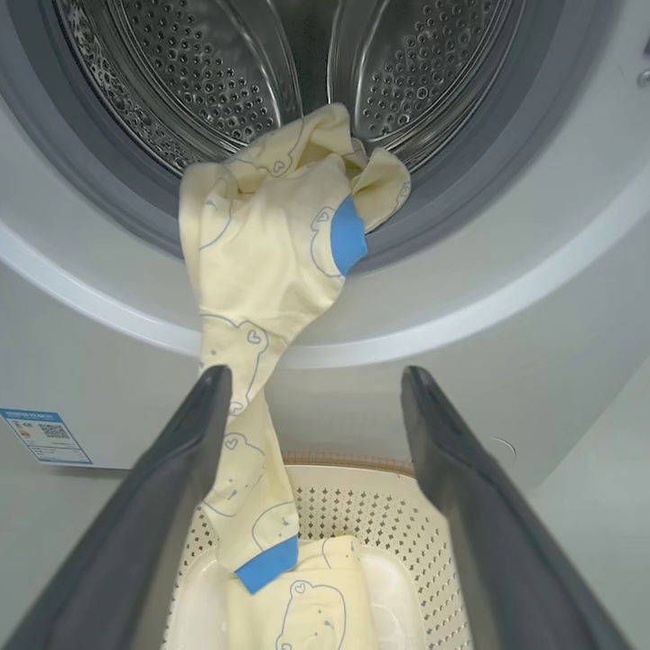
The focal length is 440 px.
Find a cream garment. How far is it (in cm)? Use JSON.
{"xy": [311, 612], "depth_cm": 37.8}
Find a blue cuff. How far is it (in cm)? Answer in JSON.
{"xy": [274, 561], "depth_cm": 39.6}
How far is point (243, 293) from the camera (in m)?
0.284
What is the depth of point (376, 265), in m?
0.311
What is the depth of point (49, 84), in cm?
24.9
